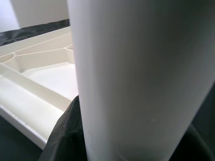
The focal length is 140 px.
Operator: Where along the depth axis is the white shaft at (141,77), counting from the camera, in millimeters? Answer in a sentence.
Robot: Seen from the camera, the white shaft at (141,77) lies at a depth of 51 mm.
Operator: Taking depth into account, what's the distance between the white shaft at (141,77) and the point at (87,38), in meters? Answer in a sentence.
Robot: The real-world distance between the white shaft at (141,77) and the point at (87,38) is approximately 0.026 m.
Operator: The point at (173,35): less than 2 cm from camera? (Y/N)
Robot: N
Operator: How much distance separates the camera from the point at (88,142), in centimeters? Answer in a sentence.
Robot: Measured from the camera, the point at (88,142) is 6.2 cm away.
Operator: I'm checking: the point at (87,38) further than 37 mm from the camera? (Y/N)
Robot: Y
